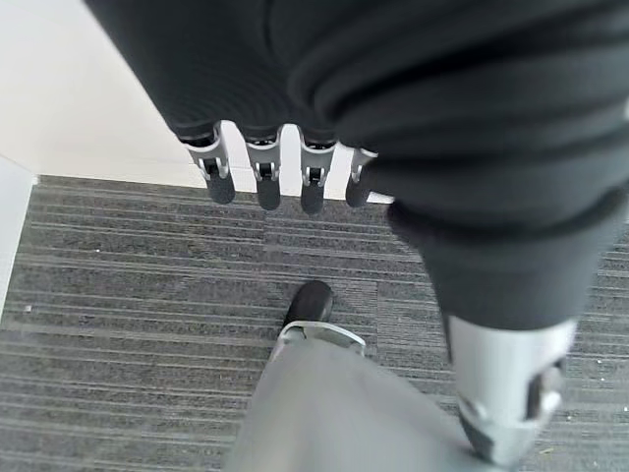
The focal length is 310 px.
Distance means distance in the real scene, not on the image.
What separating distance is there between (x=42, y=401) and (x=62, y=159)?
15.37 inches

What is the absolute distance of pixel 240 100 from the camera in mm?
79

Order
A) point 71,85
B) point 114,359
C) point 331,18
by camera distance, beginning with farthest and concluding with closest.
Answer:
point 114,359
point 71,85
point 331,18

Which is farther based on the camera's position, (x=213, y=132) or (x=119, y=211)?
(x=119, y=211)

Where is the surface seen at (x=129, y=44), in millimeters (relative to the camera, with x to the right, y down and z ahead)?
(-41, -45, 66)

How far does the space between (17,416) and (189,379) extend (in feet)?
0.911

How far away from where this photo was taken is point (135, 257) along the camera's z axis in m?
0.533

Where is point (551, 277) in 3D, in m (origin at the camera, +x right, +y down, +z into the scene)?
(0.047, 0.005, 0.063)

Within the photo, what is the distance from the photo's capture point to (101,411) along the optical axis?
19.31 inches

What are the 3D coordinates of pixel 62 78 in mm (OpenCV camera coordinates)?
(-260, -177, 305)

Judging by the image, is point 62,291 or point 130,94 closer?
point 130,94

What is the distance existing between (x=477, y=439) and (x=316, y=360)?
81 mm

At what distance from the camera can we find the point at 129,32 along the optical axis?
0.204 feet

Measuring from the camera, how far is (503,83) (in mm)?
48

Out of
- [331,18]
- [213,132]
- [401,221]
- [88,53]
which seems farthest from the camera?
[88,53]

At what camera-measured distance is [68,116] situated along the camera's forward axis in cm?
37.1

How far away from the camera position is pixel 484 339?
0.075m

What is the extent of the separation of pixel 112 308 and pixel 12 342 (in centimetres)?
16.9

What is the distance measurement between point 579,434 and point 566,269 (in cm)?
65.6

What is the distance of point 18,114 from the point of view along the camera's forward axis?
1.223ft

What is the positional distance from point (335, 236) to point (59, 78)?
40.4cm

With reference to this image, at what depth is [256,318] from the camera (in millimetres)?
521

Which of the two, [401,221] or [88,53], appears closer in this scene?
[401,221]
